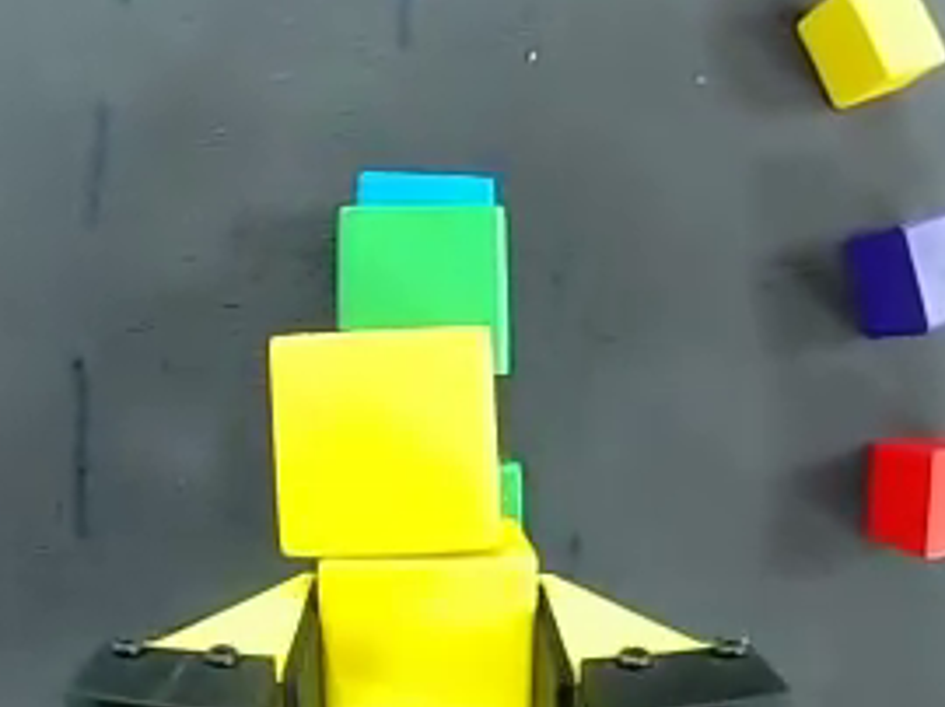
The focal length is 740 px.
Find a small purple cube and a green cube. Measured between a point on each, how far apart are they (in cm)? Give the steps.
Small purple cube: at (918, 274), depth ≈ 16.3 cm
Green cube: at (411, 264), depth ≈ 12.9 cm
Difference in the image plane ≈ 13.2 cm
Depth difference = 16.3 − 12.9 = 3.4 cm
Distance = √(difference in the image plane² + depth difference²) = √(13.2² + 3.4²) = 13.6 cm
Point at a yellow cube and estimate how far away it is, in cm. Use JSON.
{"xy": [869, 36], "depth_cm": 16.9}
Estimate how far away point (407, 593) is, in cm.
9.7
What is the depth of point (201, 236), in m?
0.186
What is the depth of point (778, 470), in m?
0.186
